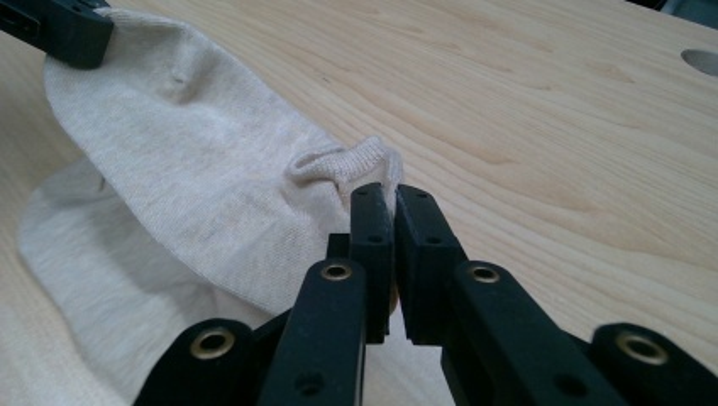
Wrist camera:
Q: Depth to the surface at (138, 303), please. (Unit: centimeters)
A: Roughly 14.3 centimeters
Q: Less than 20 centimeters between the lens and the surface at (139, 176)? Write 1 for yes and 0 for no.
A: 1
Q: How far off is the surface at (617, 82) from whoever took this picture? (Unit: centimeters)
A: Roughly 29.0 centimeters
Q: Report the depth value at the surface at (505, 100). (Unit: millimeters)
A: Roughly 261 millimeters
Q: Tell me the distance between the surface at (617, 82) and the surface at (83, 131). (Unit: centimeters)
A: Roughly 35.1 centimeters
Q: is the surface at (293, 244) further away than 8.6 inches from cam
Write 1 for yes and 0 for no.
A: 0
